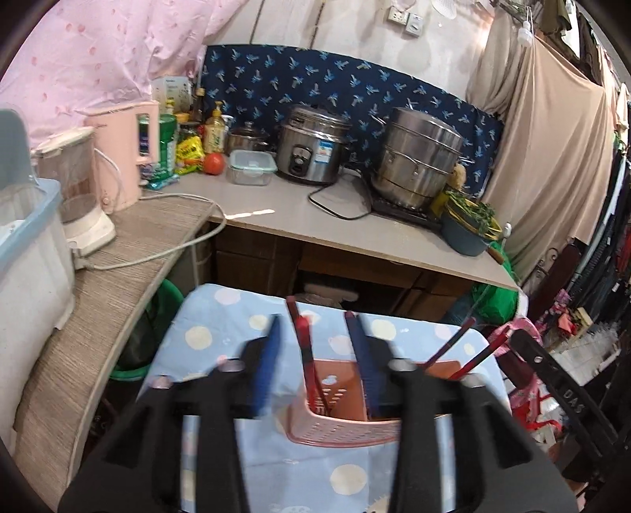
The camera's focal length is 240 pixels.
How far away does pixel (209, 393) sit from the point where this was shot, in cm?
About 6.1 cm.
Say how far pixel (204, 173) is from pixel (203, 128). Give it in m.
About 0.219 m.
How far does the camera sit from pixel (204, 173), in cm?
About 72.2 cm.
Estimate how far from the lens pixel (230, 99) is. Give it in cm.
About 87.8 cm.
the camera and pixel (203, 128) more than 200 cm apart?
Nope.
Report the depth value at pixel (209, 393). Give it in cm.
About 6.2 cm.
